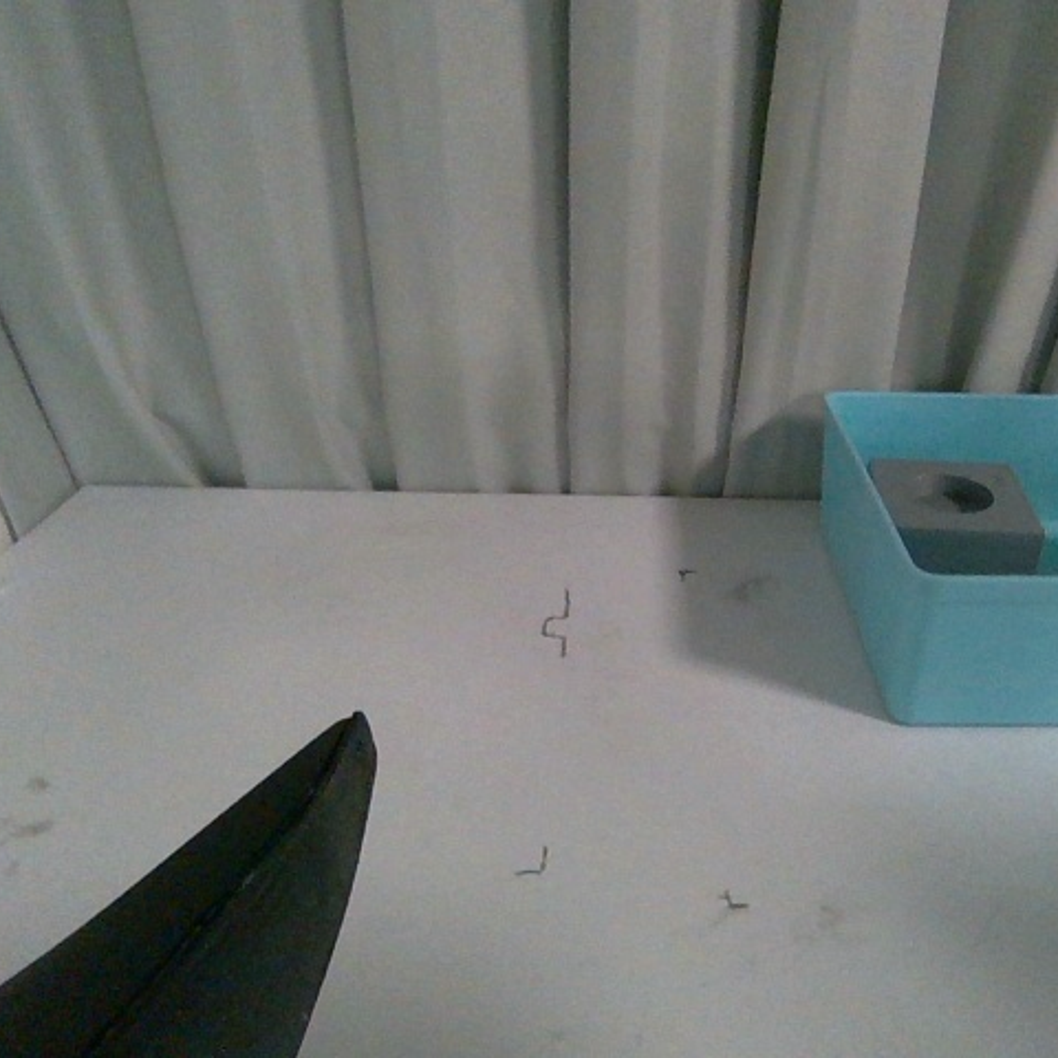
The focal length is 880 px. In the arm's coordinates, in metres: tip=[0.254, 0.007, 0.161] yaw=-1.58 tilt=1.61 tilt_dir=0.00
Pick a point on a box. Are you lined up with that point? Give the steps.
Box: at (1048, 649)
Going straight down, the gripper lands: below the image
Gap right in the image: about 0.205 m
Gap up in the image: about 0.285 m
Image right, in the arm's axes = (cos(yaw), sin(yaw)) = (cos(-1.58), sin(-1.58)) = (-0.009, -1.000)
Image up, in the arm's axes = (-sin(yaw), cos(yaw)) = (1.000, -0.009)
Move = gap right * image right + gap up * image up = 0.205 * (-0.009, -1.000) + 0.285 * (1.000, -0.009) = (0.283, -0.208) m
Target = tip + move = (0.254, 0.007) + (0.283, -0.208) = (0.537, -0.201) m
Length of the move = sqrt(0.283^2 + (-0.208)^2) = 0.351 m
Lined up (within 0.02 m)? 0.351 >= 0.02, so no
